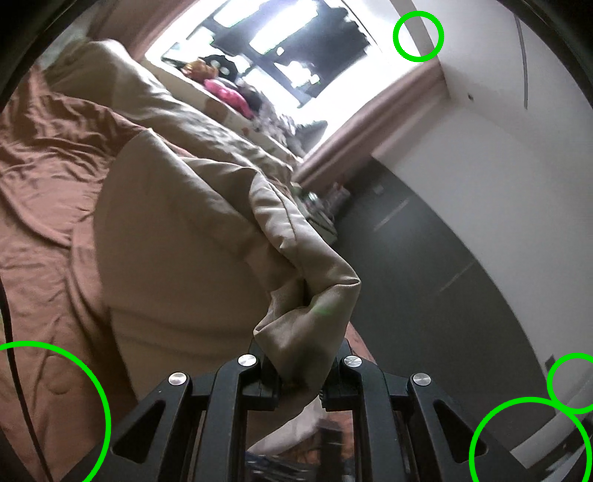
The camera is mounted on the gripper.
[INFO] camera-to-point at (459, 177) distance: 1.42m.
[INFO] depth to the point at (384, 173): 1.83m.
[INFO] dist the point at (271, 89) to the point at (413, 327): 2.52m.
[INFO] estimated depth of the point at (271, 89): 1.87m.
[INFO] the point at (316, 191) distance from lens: 1.86m.
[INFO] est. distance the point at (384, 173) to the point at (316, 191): 0.65m.
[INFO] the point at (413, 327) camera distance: 1.42m.
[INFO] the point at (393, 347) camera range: 1.46m.
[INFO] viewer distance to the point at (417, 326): 1.40m.
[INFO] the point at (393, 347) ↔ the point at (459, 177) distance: 1.44m.
